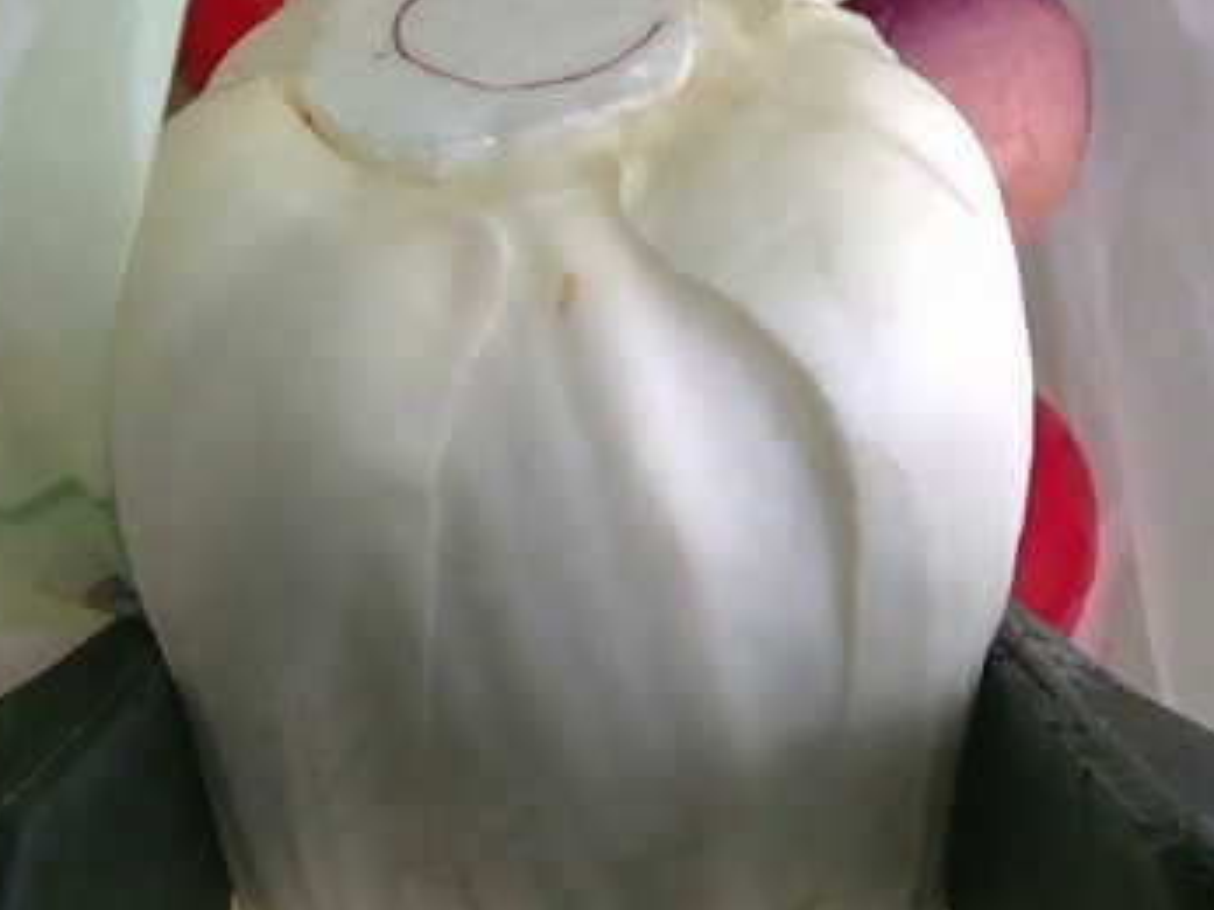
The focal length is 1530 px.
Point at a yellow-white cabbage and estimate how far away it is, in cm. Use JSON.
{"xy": [575, 372], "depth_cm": 9.1}
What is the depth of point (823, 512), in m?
0.093
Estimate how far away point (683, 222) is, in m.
0.094
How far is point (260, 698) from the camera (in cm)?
9.8
